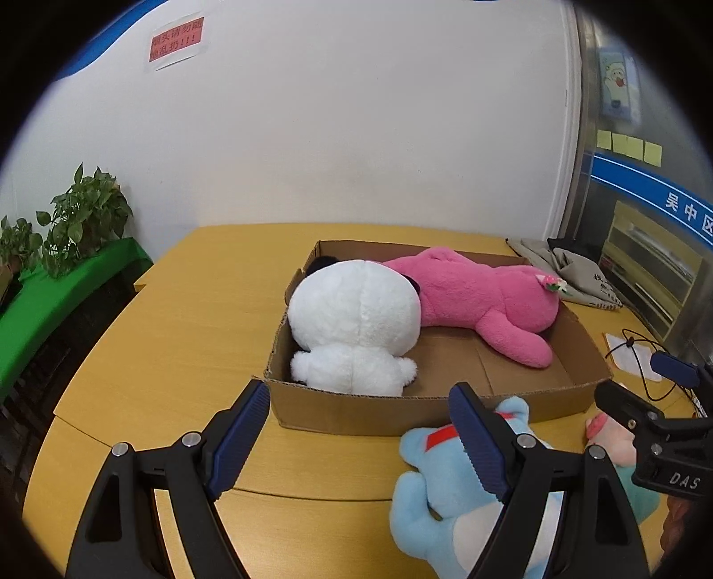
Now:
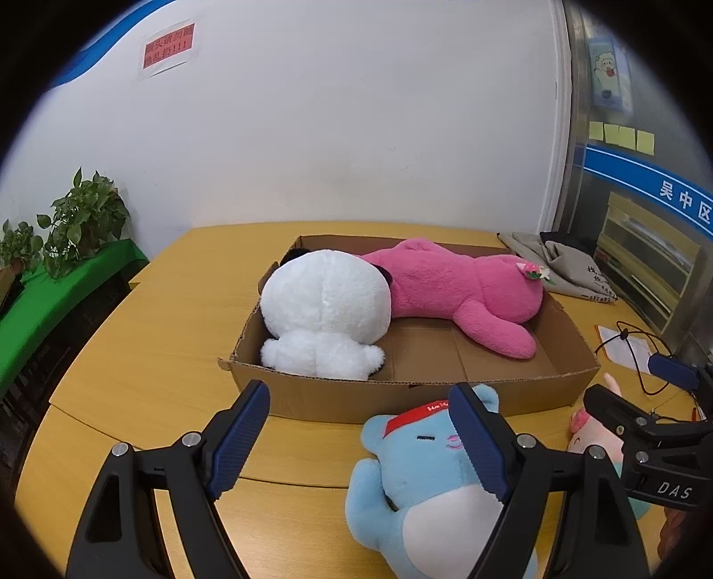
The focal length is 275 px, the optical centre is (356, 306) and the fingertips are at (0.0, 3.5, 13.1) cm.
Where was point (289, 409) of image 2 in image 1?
[327, 425]
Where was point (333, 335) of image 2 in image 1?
[371, 349]
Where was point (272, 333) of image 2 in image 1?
[302, 346]
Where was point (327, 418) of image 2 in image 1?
[365, 433]
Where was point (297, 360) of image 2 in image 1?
[334, 375]
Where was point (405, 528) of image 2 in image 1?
[455, 537]
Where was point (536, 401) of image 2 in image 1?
[553, 409]
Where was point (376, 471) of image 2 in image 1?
[421, 484]
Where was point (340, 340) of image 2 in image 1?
[378, 354]
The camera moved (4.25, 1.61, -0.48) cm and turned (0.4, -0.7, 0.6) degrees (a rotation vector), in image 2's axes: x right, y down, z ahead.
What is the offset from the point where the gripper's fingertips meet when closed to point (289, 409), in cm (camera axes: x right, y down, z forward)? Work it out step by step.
Same point in image 1: (327, 425)
Lens distortion: small
With the camera's turn undone = (327, 425) rotated by (-0.4, 0.7, -0.6) degrees = (332, 427)
Parallax in x = 332 − 289 = 43 px
Pixels from centre = 332 − 356 = -24 px
Depth = (focal length × move right − pixels from centre × move ahead) / parallax = (275 × 4.25 − (-24) × (-0.48)) / 43 = (1168.75 − 11.52) / 43 = 1157.23 / 43 = 26.9 cm
Right of the camera ≈ -7.0 cm
Down from the camera ≈ 10.8 cm
From the fingertips = (right, down, depth) − fingertips = (-7.0, 10.8, 26.9) − (0.0, 3.5, 13.1) = (-7.0, 7.3, 13.8) cm
Would the fingertips close on that exact spot? no
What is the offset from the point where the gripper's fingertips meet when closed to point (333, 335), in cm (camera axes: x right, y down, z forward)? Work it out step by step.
Same point in image 1: (371, 349)
Lens distortion: small
With the camera's turn undone = (371, 349) rotated by (-0.4, 0.7, -0.6) degrees = (375, 351)
Parallax in x = 375 − 333 = 42 px
Pixels from centre = 375 − 356 = 19 px
Depth = (focal length × move right − pixels from centre × move ahead) / parallax = (275 × 4.25 − 19 × (-0.48)) / 42 = (1168.75 − (-9.12)) / 42 = 1177.87 / 42 = 28.0 cm
Right of the camera = (x − centre x) × depth / focal length = (333 − 356) × 28.0 / 275 = -2.3 cm
Down from the camera = (y − centre y) × depth / focal length = (335 − 306) × 28.0 / 275 = 3.0 cm
From the fingertips = (right, down, depth) − fingertips = (-2.3, 3.0, 28.0) − (0.0, 3.5, 13.1) = (-2.3, -0.5, 14.9) cm
Would the fingertips close on that exact spot? no
